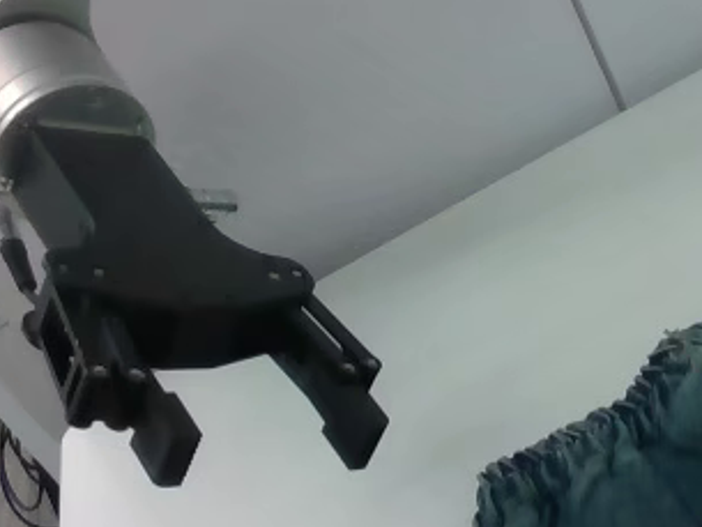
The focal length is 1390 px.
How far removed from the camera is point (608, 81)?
2.883ft

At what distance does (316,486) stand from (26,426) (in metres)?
1.574

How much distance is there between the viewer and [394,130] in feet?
2.839

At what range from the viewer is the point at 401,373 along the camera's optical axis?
699 millimetres

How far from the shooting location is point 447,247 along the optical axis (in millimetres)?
820

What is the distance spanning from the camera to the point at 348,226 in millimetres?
888

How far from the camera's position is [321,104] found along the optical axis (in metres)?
0.852

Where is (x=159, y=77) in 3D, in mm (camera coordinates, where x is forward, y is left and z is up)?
(830, 110, 109)

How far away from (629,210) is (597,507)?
0.275m

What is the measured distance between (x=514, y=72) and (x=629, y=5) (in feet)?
0.274

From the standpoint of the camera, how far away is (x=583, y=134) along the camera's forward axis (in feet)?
2.871

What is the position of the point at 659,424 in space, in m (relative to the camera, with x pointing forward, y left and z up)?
(0.507, -0.114, -0.060)

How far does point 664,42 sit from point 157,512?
433 mm

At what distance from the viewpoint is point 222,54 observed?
2.725 feet

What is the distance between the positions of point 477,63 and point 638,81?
109 millimetres

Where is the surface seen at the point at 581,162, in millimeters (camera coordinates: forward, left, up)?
(834, -139, 61)

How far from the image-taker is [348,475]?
63.4 cm

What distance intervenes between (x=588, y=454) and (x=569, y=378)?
0.094 m
